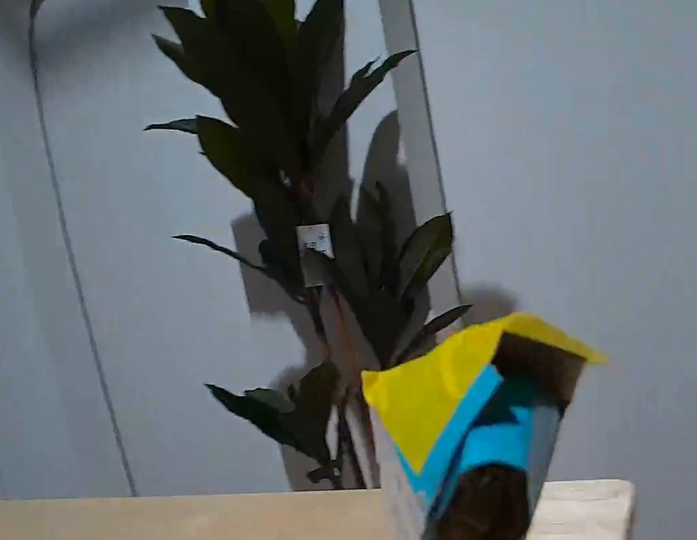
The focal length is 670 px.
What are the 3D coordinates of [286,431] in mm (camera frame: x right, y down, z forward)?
(-144, 339, 1416)

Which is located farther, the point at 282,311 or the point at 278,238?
the point at 282,311

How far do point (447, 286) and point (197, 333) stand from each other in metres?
0.815

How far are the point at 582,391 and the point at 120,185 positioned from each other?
1487 millimetres

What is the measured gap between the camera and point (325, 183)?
1.570 metres

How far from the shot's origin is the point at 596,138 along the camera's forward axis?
1492 mm

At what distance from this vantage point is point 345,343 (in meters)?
1.491

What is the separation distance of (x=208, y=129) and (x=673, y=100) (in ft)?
3.195

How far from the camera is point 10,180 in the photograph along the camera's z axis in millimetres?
2109

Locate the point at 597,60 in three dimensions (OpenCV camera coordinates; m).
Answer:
(0.545, -0.482, 1.479)

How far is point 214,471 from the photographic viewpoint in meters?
2.074

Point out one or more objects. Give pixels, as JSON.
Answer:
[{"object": "box", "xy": [450, 399]}]

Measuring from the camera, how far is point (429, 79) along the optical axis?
65.78 inches

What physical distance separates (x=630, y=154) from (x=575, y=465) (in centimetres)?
76.2

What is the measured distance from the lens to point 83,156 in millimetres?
2183

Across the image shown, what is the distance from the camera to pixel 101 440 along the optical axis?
220.5 cm

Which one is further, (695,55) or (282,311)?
(282,311)

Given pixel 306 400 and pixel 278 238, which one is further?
pixel 278 238
